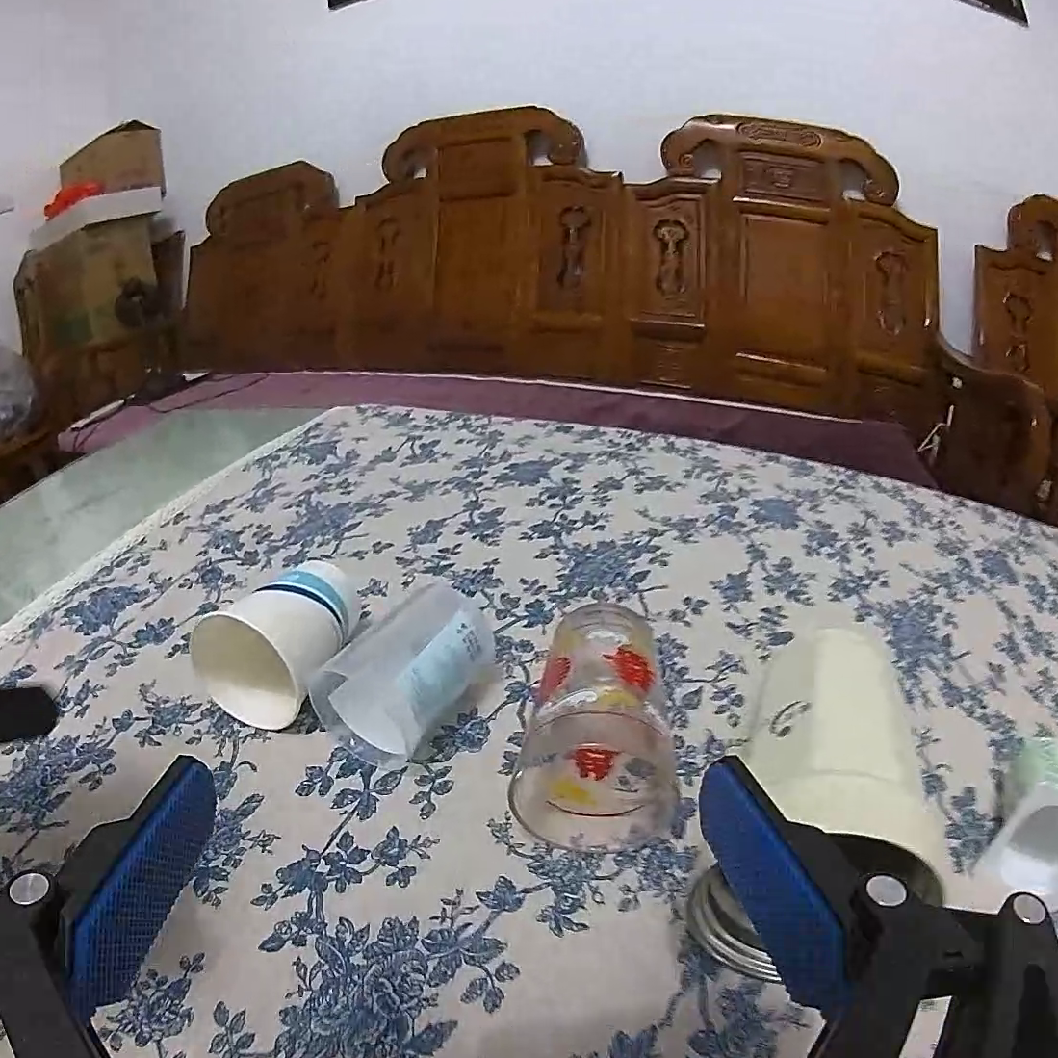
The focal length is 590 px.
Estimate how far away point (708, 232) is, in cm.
98.6
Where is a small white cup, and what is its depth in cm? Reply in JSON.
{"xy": [259, 650], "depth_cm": 28.7}
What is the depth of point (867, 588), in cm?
35.6
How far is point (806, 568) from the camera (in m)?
0.38
